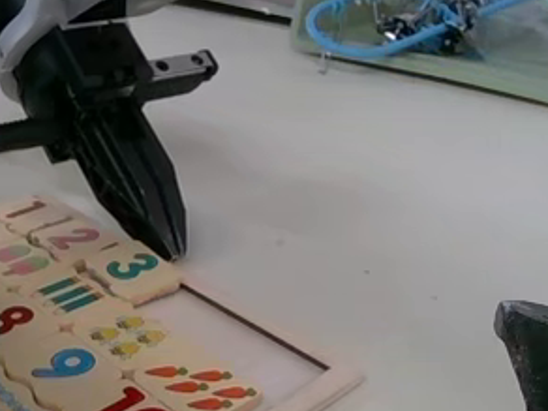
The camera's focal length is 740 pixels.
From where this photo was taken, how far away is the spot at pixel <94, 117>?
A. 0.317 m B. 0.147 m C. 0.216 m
A.
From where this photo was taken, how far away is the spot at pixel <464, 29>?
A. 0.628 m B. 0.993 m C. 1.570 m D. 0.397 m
A.
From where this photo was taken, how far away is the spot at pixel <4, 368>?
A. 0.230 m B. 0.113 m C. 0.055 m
A.
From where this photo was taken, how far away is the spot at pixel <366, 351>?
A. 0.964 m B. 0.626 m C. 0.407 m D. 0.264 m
D.
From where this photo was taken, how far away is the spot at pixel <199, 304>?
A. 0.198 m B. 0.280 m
B.
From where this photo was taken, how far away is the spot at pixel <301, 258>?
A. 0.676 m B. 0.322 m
B.
